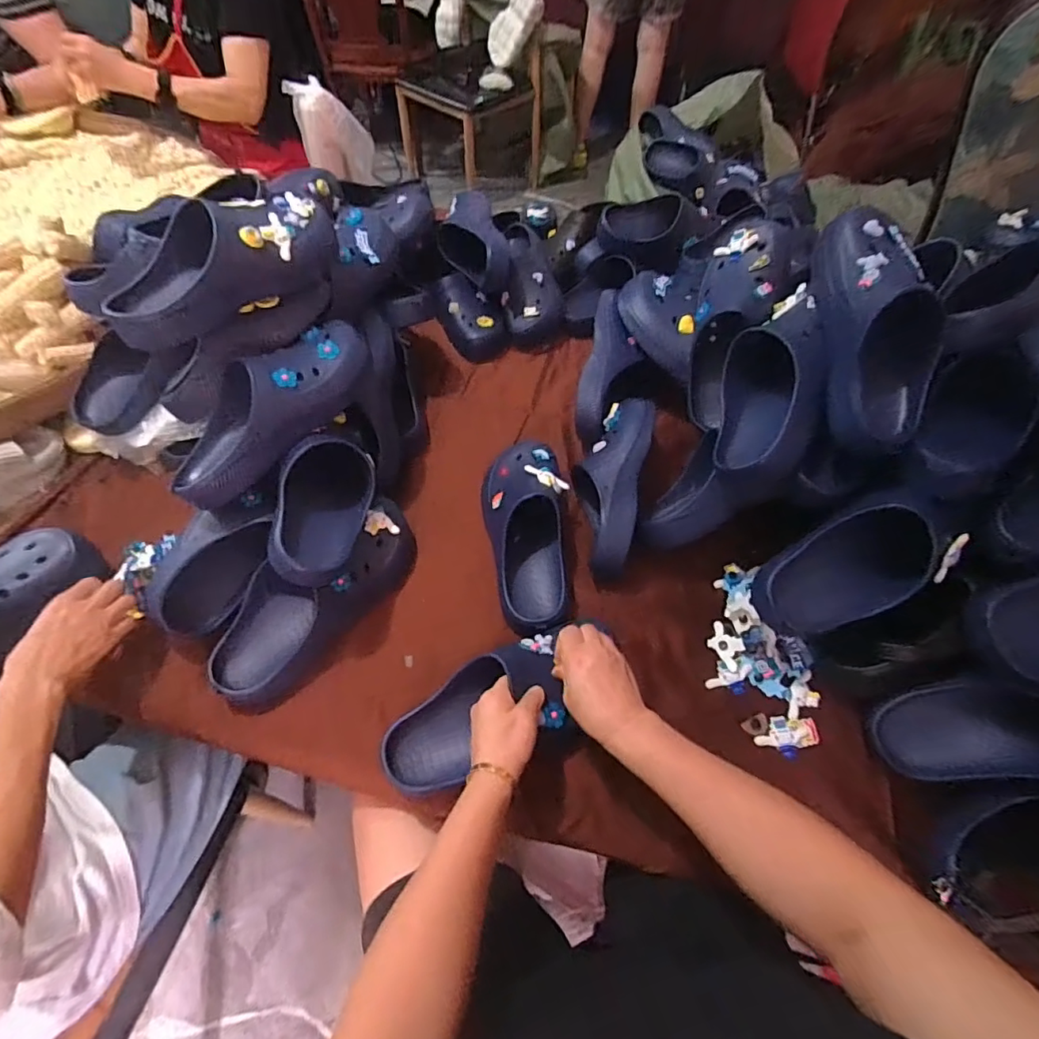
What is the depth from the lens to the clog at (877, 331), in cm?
56.4
